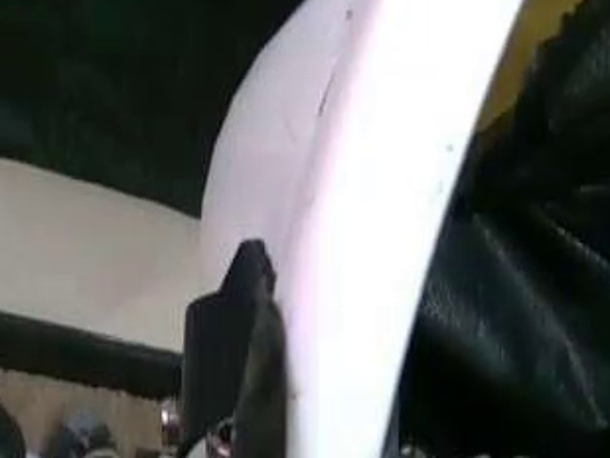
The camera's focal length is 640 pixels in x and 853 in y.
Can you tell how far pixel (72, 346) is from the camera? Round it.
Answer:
Close to 21 inches.
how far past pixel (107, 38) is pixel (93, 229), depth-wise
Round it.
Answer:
The gap is 5 inches.
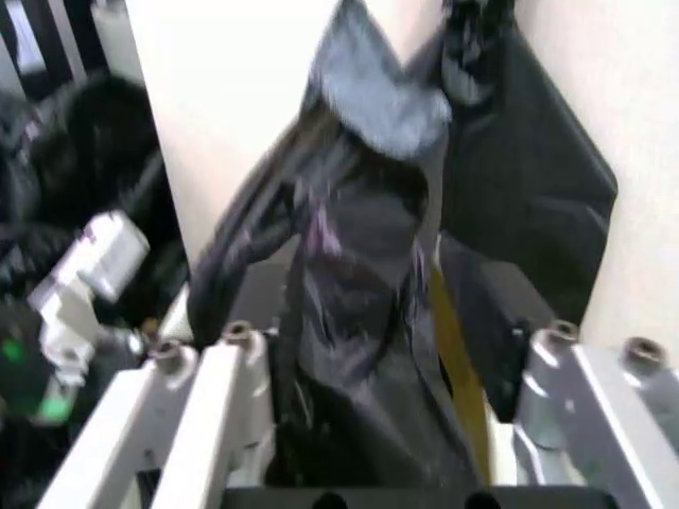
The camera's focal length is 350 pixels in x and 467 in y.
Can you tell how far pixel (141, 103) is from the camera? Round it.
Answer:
Close to 27 inches.
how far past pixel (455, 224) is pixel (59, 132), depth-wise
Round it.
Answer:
The gap is 8 inches.
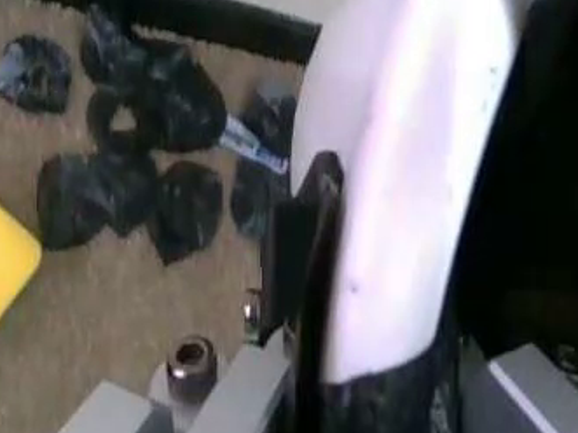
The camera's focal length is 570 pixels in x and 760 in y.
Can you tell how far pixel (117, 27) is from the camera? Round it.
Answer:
Close to 20 inches.
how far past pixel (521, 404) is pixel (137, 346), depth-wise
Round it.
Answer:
The gap is 16 inches.
